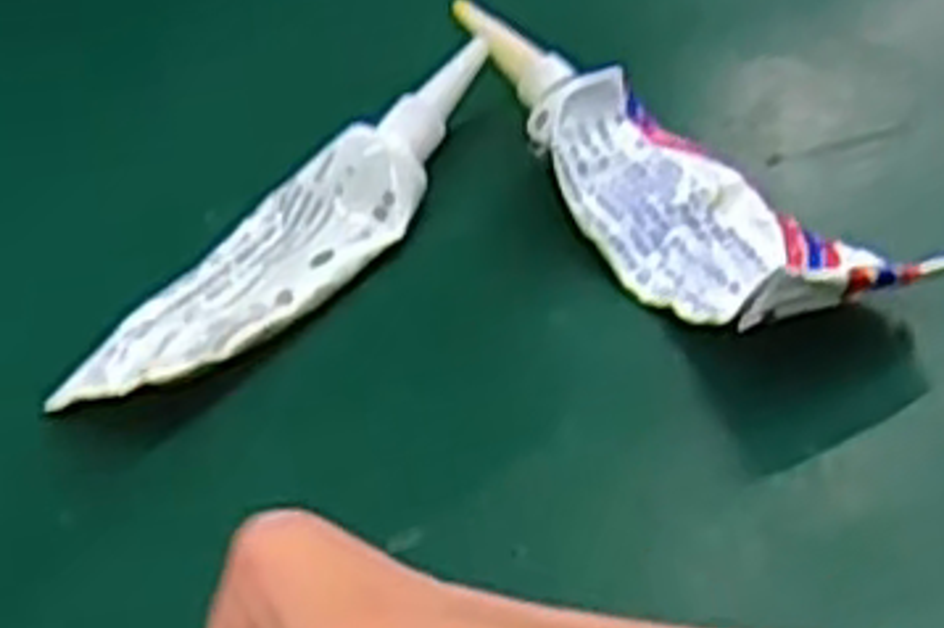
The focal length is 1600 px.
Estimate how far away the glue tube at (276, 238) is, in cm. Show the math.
Endpoints: (47, 411), (481, 39)
True size ≈ 14.4 cm
Apparent size = √((481 - 47)² + (411 - 39)²) = 572 px
Depth = focal length × true size / apparent size = 1600 × 14.4 / 572 = 40.3 cm
